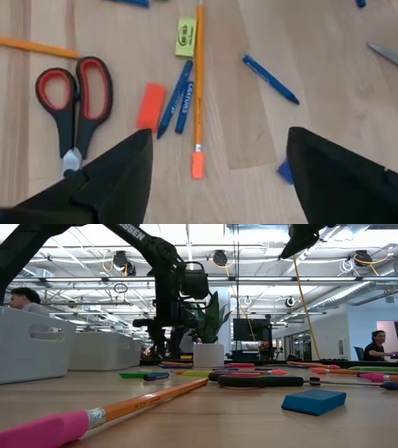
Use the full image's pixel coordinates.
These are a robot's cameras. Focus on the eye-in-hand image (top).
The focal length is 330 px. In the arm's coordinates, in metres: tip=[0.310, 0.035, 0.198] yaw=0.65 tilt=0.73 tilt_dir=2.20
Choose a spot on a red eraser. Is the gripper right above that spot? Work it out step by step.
Red eraser: pixel (151, 106)
Going straight down, the gripper lands at: (194, 186)
Error right in the image: about -0.043 m
Error up in the image: about 0.075 m
Image right, in the arm's axes = (cos(yaw), sin(yaw)) = (cos(0.65), sin(0.65)) = (0.796, 0.605)
Image up, in the arm's axes = (-sin(yaw), cos(yaw)) = (-0.605, 0.796)
Move = error right * image right + error up * image up = -0.043 * (0.796, 0.605) + 0.075 * (-0.605, 0.796) = (-0.080, 0.034) m
New position = tip + move = (0.310, 0.035) + (-0.080, 0.034) = (0.230, 0.069) m
Distance to move = sqrt((-0.080)^2 + 0.034^2) = 0.087 m
Lined up (within 0.02 m)? 0.087 >= 0.02, so no
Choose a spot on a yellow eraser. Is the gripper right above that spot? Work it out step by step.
Yellow eraser: pixel (186, 36)
Going straight down, the gripper lands at: (194, 186)
Error right in the image: about -0.010 m
Error up in the image: about 0.156 m
Image right, in the arm's axes = (cos(yaw), sin(yaw)) = (cos(0.65), sin(0.65)) = (0.796, 0.605)
Image up, in the arm's axes = (-sin(yaw), cos(yaw)) = (-0.605, 0.796)
Move = error right * image right + error up * image up = -0.010 * (0.796, 0.605) + 0.156 * (-0.605, 0.796) = (-0.102, 0.118) m
New position = tip + move = (0.310, 0.035) + (-0.102, 0.118) = (0.208, 0.153) m
Distance to move = sqrt((-0.102)^2 + 0.118^2) = 0.156 m
Lined up (within 0.02 m)? 0.156 >= 0.02, so no
